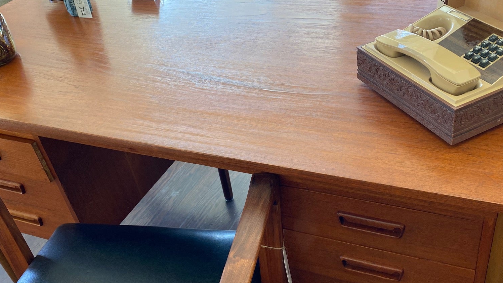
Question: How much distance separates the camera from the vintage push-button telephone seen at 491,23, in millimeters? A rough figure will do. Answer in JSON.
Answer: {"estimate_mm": 1028}

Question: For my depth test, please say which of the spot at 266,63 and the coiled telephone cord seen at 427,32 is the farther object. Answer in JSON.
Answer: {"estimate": "spot at 266,63"}

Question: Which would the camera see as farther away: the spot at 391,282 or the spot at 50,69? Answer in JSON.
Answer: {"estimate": "spot at 50,69"}

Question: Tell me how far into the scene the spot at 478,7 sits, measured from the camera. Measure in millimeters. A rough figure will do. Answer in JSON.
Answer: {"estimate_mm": 1079}

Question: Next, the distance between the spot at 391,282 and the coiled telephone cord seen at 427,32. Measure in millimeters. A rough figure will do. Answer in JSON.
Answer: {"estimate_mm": 407}

